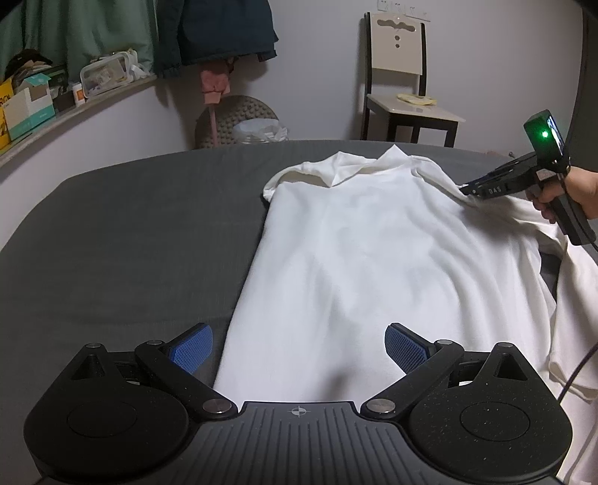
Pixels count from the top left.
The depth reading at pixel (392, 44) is one hundred thirteen centimetres.
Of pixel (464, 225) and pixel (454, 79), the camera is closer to pixel (464, 225).
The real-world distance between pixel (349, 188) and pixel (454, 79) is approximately one hundred seventy centimetres.
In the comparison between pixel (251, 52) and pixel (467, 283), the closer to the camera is pixel (467, 283).
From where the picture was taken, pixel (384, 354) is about twenty centimetres away.
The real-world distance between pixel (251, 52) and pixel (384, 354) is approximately one hundred twenty-six centimetres.
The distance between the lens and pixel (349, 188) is thirty-six centimetres.
